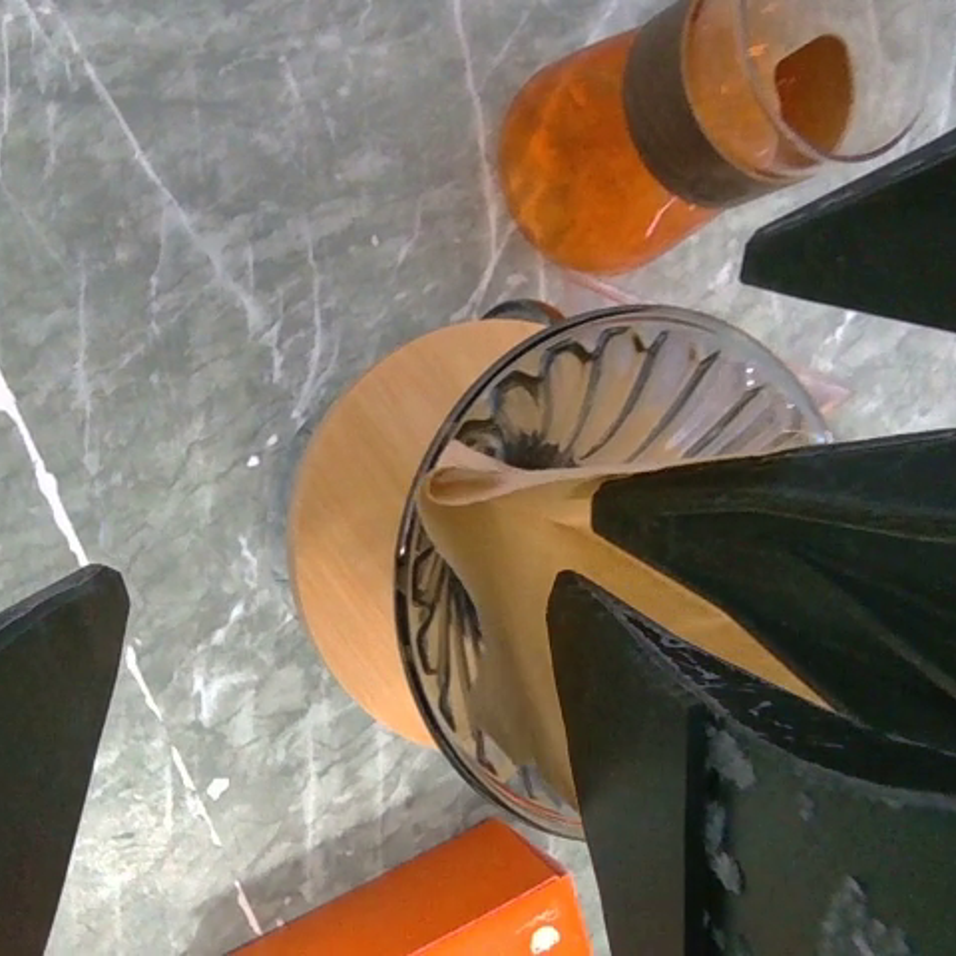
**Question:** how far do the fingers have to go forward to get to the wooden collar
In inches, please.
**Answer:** 1.9

